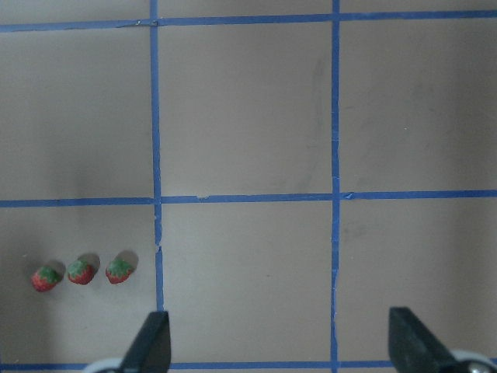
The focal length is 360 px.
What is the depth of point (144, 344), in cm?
11.9
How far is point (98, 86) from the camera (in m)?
0.487
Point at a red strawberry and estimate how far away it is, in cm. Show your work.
Location: (45, 277)
Endpoints: (36, 271), (52, 286)
Size in the image = √((52 − 36)² + (286 − 271)²) = 22 px
True size ≈ 2.9 cm
Depth = focal length × true size ÷ size in the image = 360 × 2.9 ÷ 22 = 47.5 cm
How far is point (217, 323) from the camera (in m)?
0.507
